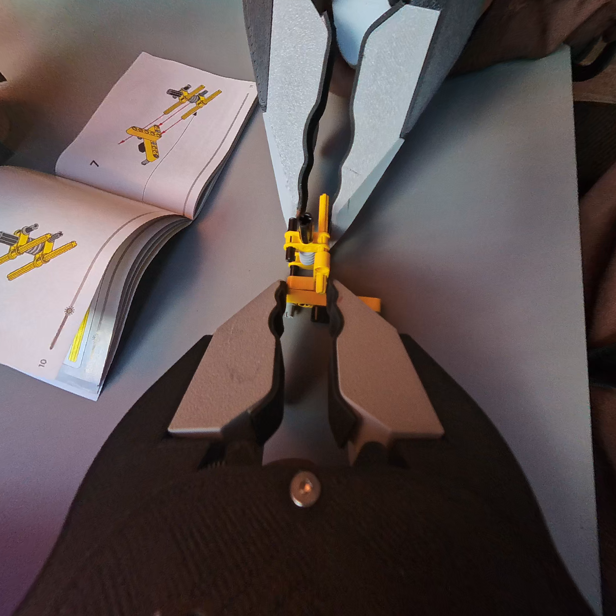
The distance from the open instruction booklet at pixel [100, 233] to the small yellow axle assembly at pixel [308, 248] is 9.9 centimetres.
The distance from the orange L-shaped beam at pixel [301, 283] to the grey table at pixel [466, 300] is 10.0 centimetres.
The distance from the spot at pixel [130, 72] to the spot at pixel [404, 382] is 28.6 centimetres.
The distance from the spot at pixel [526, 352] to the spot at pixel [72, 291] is 23.3 centimetres.
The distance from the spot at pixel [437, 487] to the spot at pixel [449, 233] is 15.7 centimetres.
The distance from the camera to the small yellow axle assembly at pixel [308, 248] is 13.2 centimetres.
